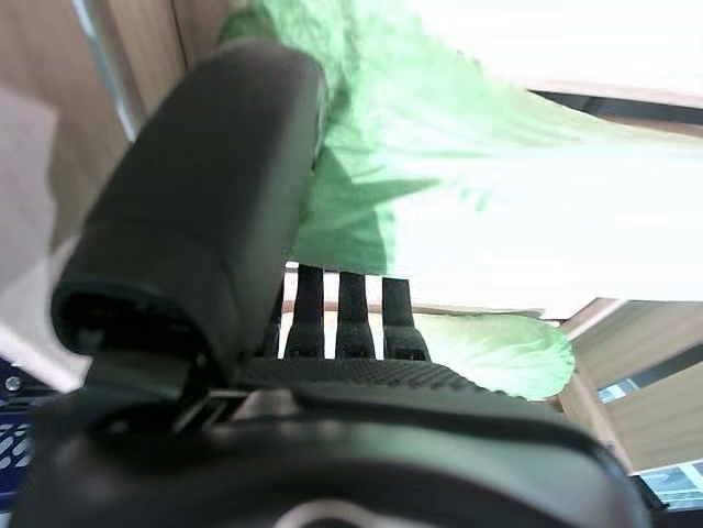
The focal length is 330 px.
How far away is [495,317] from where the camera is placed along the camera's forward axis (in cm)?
29.1

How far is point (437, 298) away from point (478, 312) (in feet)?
0.15

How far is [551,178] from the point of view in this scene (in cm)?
12.9

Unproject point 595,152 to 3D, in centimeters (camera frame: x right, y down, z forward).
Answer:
(10.9, -4.4, 12.9)

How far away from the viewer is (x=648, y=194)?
129 mm

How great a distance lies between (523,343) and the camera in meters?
0.27

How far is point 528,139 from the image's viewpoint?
13.3 centimetres

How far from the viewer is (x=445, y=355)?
0.28 m

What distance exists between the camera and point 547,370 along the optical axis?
0.906ft

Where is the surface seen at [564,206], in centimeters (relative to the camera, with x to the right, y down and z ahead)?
(9.5, -2.2, 12.8)

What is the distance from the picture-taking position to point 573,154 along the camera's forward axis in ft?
0.43
